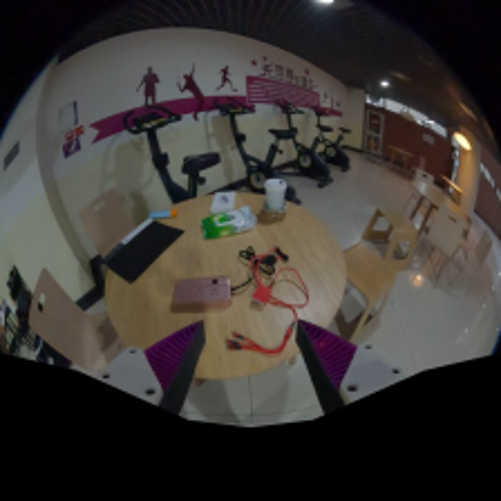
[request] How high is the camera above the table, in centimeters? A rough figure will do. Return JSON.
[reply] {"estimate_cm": 45}
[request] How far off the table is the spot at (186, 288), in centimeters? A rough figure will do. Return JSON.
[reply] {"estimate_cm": 3}
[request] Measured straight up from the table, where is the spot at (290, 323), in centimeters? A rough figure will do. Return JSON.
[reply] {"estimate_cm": 0}
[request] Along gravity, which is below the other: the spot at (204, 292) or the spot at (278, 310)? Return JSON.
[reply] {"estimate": "spot at (278, 310)"}
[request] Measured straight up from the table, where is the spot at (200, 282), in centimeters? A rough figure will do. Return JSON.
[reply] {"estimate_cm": 3}
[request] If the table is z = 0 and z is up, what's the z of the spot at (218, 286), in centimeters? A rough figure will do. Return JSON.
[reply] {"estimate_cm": 3}
